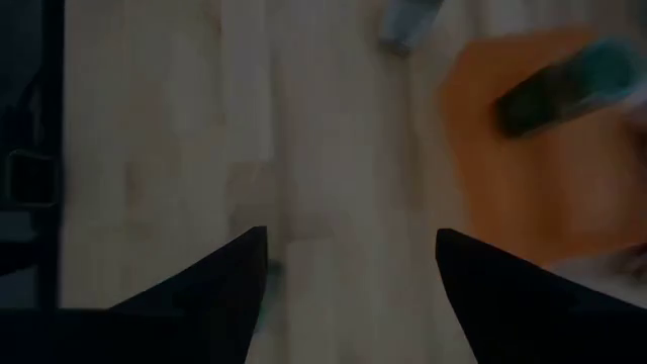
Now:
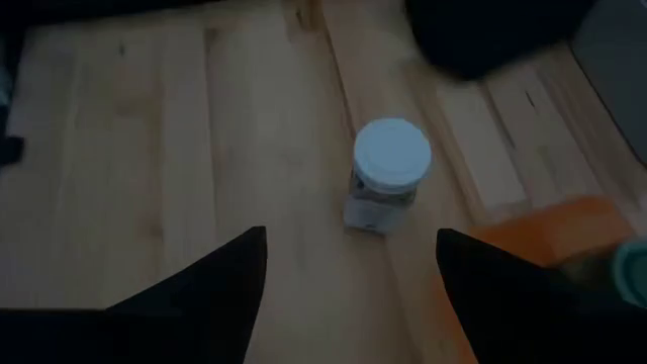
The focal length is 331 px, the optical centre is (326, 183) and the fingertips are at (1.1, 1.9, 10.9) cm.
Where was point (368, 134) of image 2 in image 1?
out of view
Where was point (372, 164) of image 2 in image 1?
out of view
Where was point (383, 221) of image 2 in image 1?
[412, 31]
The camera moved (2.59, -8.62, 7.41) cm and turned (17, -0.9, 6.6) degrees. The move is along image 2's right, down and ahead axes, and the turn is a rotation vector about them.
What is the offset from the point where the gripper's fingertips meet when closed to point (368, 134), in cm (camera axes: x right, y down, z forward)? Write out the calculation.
In image 1: out of view, so can't triangulate
Estimated depth ~ 19.3 cm
Right of the camera = (x - centre x) * depth / focal length = (368 - 326) * 19.3 / 331 = 2.4 cm
Down from the camera = (y - centre y) * depth / focal length = (134 - 183) * 19.3 / 331 = -2.9 cm
From the fingertips = (right, down, depth) - fingertips = (2.4, -2.9, 19.3) - (1.1, 1.9, 10.9) = (1.3, -4.8, 8.4) cm
Is that point where the fingertips would close? no
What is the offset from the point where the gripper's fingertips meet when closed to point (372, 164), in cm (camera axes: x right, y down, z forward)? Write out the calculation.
In image 1: out of view, so can't triangulate
Estimated depth ~ 18.6 cm
Right of the camera = (x - centre x) * depth / focal length = (372 - 326) * 18.6 / 331 = 2.6 cm
Down from the camera = (y - centre y) * depth / focal length = (164 - 183) * 18.6 / 331 = -1.1 cm
From the fingertips = (right, down, depth) - fingertips = (2.6, -1.1, 18.6) - (1.1, 1.9, 10.9) = (1.5, -3.0, 7.7) cm
Is that point where the fingertips would close? no
